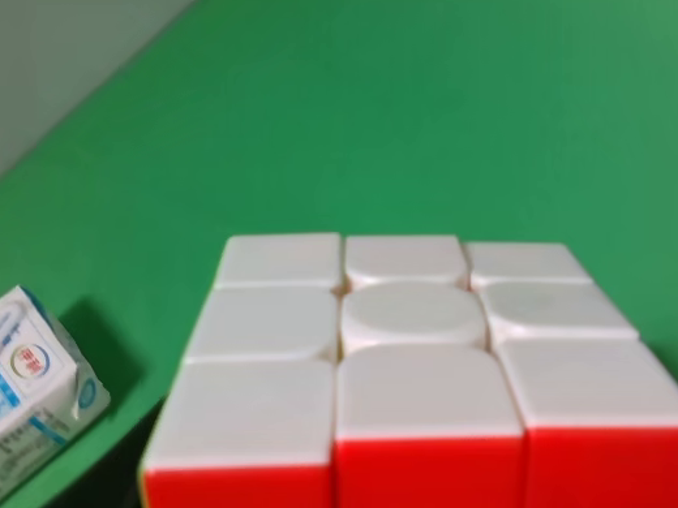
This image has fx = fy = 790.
| pixel column 7, row 231 → the white-blue carton seen at column 11, row 403 length | 0.142 meters |
| pixel column 532, row 110 camera depth | 0.414 meters |
| est. distance pixel column 223, row 127 to pixel column 4, row 59 | 0.125 meters |
